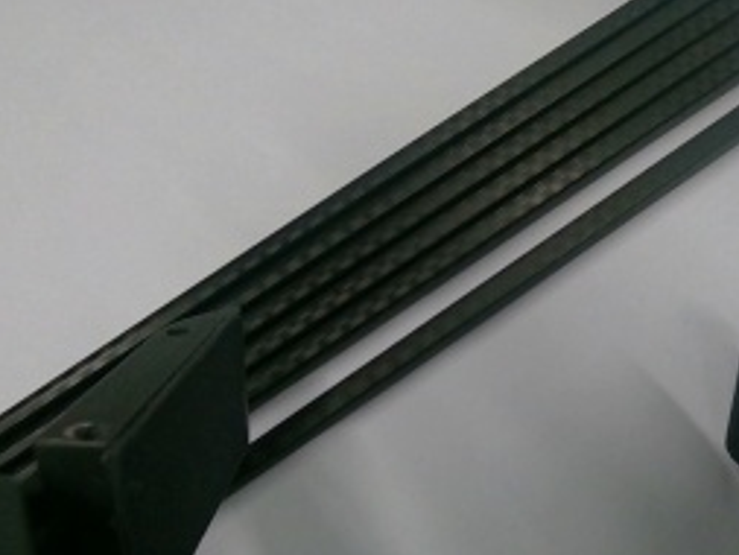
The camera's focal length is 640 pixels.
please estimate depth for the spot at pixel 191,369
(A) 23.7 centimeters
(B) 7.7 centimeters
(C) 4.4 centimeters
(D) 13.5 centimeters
(B) 7.7 centimeters
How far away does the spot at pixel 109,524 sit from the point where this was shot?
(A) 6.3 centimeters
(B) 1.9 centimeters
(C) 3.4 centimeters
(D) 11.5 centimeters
(A) 6.3 centimeters
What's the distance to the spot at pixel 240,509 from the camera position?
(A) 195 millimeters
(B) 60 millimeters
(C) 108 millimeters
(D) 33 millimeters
(C) 108 millimeters
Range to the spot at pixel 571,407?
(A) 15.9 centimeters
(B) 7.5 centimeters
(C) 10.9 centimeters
(C) 10.9 centimeters
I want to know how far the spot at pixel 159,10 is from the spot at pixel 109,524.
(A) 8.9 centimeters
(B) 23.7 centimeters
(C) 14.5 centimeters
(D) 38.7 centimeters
(C) 14.5 centimeters
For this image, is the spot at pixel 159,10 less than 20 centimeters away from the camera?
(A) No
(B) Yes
(B) Yes
